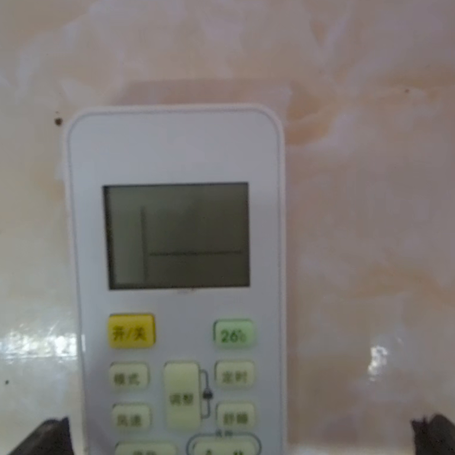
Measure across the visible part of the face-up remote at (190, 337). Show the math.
True span ≈ 5.3 cm
Opposite edges: (79, 339), (284, 336)
Span in pixels = √((284 − 79)² + (339 − 336)²) = 205 px
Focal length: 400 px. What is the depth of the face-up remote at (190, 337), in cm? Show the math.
Distance = focal length × true span / span in pixels = 400 × 5.3 / 205 = 10.3 cm
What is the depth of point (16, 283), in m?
0.117
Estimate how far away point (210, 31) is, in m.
0.109
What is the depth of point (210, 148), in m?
0.096
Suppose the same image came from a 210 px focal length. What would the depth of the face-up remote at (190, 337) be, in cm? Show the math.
Distance = focal length × true span / span in pixels = 210 × 5.3 / 205 = 5.4 cm
